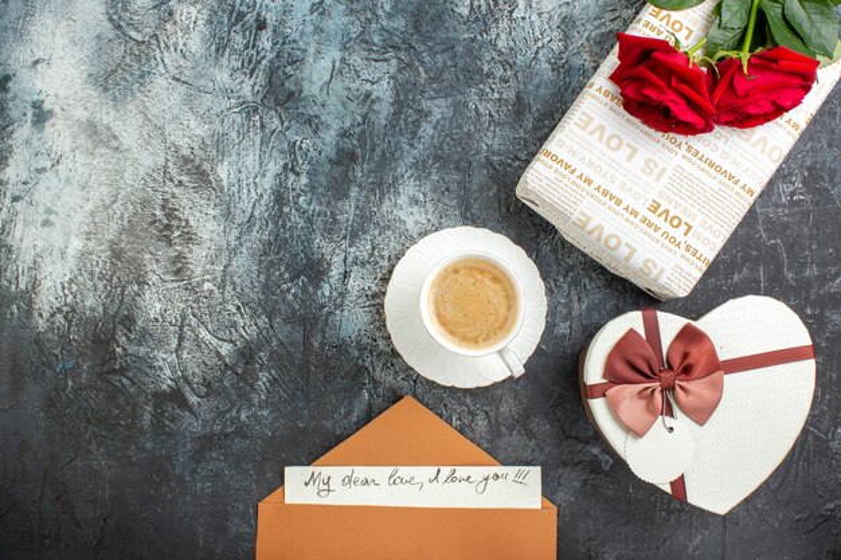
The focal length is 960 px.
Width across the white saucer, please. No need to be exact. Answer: about 0.13 meters
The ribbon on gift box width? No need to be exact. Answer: about 0.18 meters
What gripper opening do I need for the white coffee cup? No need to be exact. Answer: about 0.08 meters
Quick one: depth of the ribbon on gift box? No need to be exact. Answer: about 0.73 meters
